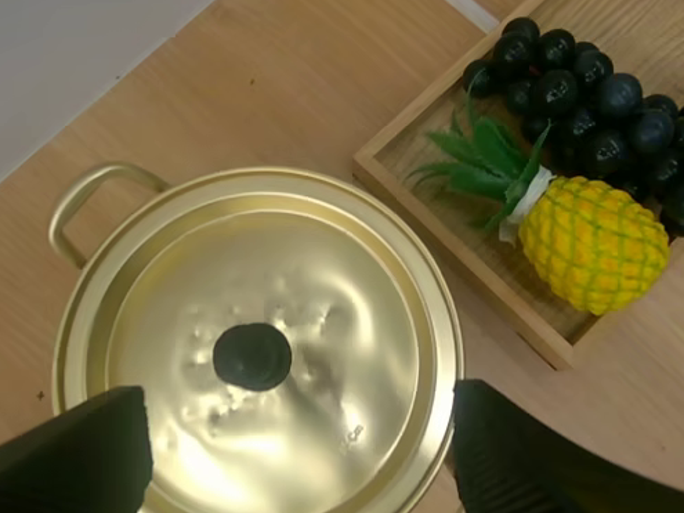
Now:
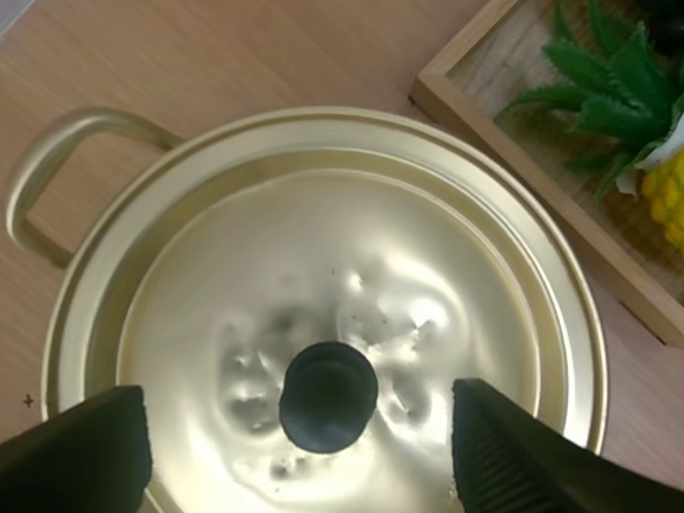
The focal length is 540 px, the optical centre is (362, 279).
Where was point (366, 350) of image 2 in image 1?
[285, 330]
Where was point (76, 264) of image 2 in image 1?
[89, 267]
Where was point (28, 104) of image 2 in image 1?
[74, 174]
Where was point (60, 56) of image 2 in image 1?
[101, 141]
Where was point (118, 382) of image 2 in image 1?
[108, 359]
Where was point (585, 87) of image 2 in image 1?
[462, 162]
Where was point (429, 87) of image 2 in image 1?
[361, 165]
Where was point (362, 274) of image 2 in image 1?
[287, 279]
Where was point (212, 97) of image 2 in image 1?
[207, 172]
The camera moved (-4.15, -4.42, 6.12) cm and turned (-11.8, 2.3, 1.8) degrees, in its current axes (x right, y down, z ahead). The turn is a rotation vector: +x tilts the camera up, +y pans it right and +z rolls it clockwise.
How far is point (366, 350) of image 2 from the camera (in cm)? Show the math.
Match in image 1: (285, 330)
Lens distortion: small
Without the rotation = (285, 330) rotated by (11.8, -2.3, -1.8) degrees = (262, 221)
Parallax in y = 221 - 350 = -129 px
Pixels from centre = 221 - 279 = -58 px
Depth = (focal length * move down - pixels from centre * move ahead) / parallax = (540 * (-4.42) - (-58) * 6.12) / (-129) = (-2386.8 - (-354.96)) / (-129) = -2031.84 / (-129) = 15.8 cm
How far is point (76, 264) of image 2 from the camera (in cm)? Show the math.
Match in image 1: (89, 267)
Lens distortion: small
Without the rotation = (89, 267) rotated by (11.8, -2.3, -1.8) degrees = (52, 162)
Parallax in y = 162 - 264 = -102 px
Pixels from centre = 162 - 279 = -117 px
Depth = (focal length * move down - pixels from centre * move ahead) / parallax = (540 * (-4.42) - (-117) * 6.12) / (-102) = (-2386.8 - (-716.04)) / (-102) = -1670.76 / (-102) = 16.4 cm
